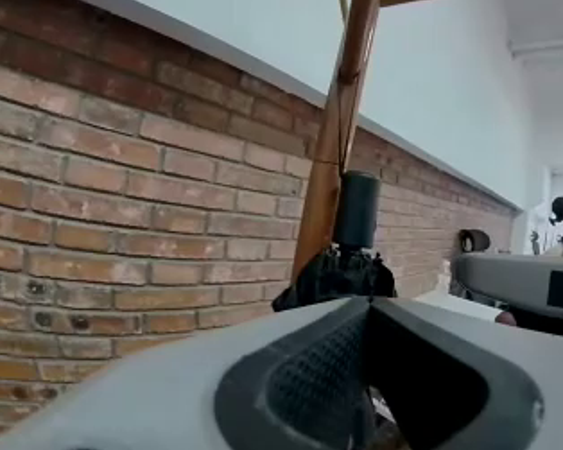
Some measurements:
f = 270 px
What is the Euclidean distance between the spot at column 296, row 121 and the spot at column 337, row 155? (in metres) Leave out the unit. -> 0.531
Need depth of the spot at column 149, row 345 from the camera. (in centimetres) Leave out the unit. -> 62.5
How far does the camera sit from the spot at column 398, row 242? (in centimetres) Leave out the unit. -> 111.6
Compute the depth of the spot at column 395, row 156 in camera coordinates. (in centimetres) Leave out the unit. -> 98.7
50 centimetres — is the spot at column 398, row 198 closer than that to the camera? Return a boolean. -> False
